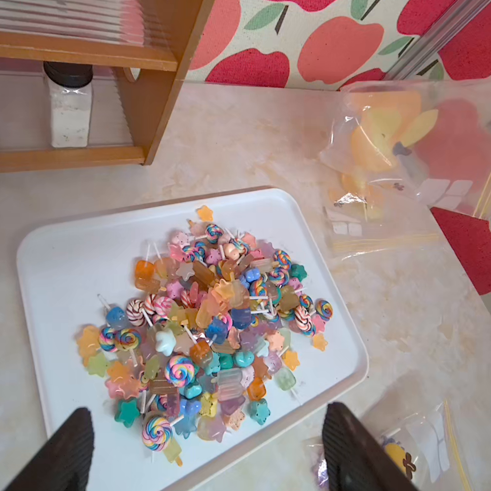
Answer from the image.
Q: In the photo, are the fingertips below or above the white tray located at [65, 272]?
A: Below
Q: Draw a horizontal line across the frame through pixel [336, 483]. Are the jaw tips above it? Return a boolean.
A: True
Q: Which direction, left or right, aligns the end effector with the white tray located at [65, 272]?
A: left
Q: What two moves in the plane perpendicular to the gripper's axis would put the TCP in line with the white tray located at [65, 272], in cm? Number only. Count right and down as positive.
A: -14.4, 10.0
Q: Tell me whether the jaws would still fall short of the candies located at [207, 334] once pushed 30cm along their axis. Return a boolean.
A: False
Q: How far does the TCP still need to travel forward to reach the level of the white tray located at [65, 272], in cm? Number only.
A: 22.8
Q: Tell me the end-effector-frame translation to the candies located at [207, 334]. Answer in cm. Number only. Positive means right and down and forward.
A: 0.5, 15.3, 19.9
